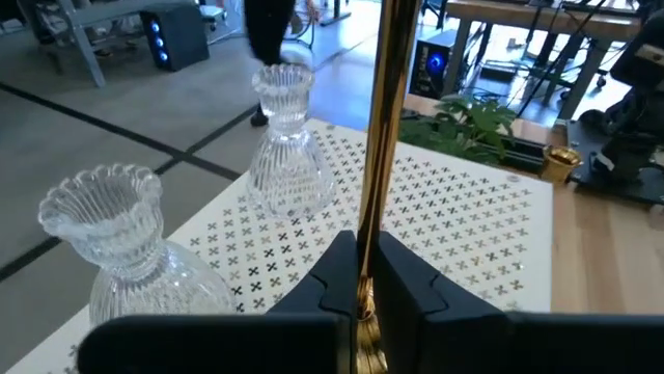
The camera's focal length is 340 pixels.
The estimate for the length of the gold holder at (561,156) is 3.4 centimetres.
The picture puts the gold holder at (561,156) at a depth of 30.5 centimetres.
